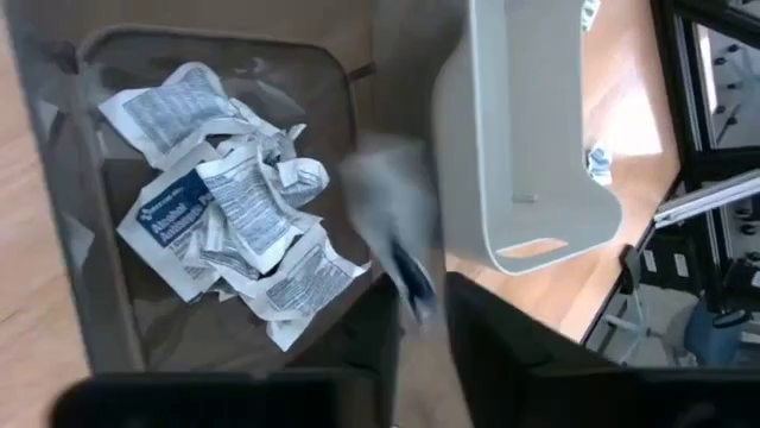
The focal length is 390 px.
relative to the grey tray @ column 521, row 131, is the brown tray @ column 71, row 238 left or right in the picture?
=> left
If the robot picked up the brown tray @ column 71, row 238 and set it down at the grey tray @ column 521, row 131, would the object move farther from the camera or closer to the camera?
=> farther
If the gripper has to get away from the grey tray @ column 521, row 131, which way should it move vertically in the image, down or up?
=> down
